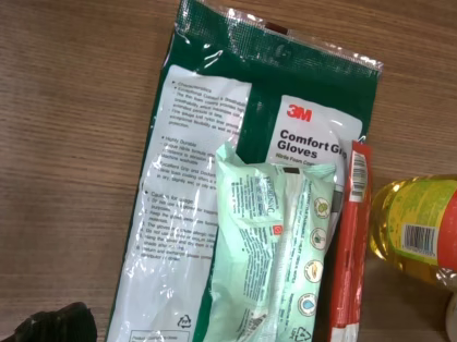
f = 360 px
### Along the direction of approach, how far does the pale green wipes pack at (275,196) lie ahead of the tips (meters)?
About 0.104m along the axis.

